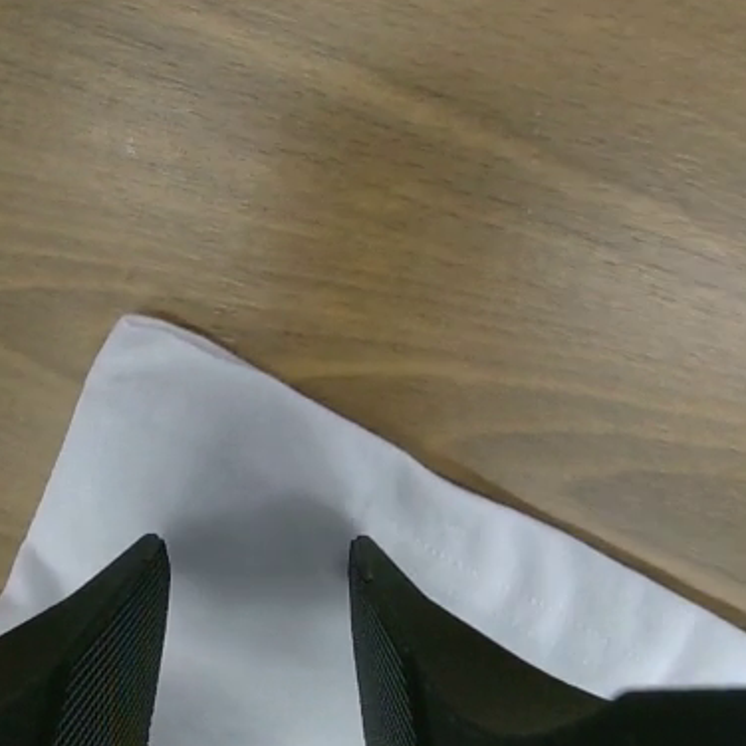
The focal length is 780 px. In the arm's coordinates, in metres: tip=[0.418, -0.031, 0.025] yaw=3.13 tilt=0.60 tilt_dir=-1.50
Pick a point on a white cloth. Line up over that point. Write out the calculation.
White cloth: at (195, 451)
Going straight down, the gripper lands at: (256, 541)
Gap right in the image ≈ -0.012 m
Gap up in the image ≈ 0.018 m
Image right, in the arm's axes = (cos(yaw), sin(yaw)) = (cos(3.13), sin(3.13)) = (-1.000, 0.012)
Image up, in the arm's axes = (-sin(yaw), cos(yaw)) = (-0.012, -1.000)
Move = gap right × image right + gap up × image up = -0.012 × (-1.000, 0.012) + 0.018 × (-0.012, -1.000) = (0.012, -0.018) m
Goal = tip + move = (0.418, -0.031) + (0.012, -0.018) = (0.430, -0.049) m
Distance to move = √(0.012² + (-0.018)²) = 0.022 m
Lined up before moving (within 0.02 m)? 0.022 ≥ 0.02, so no
